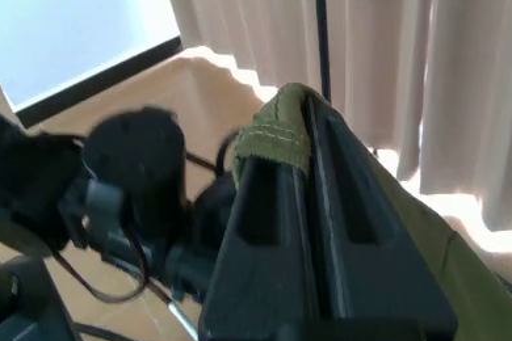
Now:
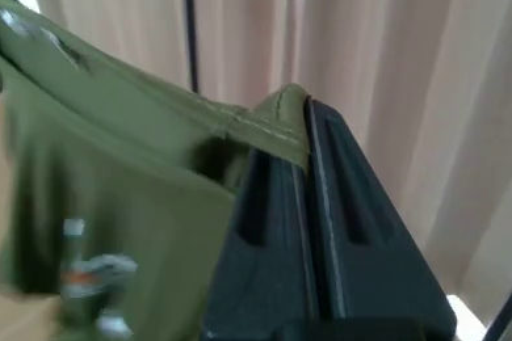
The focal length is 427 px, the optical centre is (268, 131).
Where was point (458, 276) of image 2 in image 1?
out of view
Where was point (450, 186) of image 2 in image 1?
out of view
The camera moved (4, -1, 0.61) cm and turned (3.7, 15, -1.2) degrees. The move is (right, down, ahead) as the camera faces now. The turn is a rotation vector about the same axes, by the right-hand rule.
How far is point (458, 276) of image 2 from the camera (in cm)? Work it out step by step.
In image 1: out of view, so can't triangulate
Depth ~ 96.5 cm
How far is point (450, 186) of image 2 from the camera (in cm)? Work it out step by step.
In image 1: out of view, so can't triangulate
Depth ~ 87.0 cm
